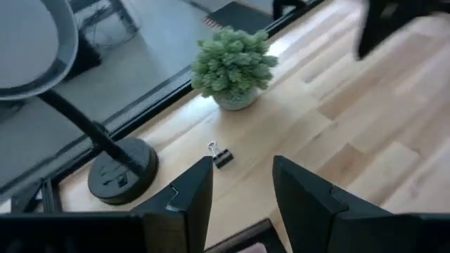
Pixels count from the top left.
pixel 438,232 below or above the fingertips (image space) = below
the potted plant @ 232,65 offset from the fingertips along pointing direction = 28 centimetres
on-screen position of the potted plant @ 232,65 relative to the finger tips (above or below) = above
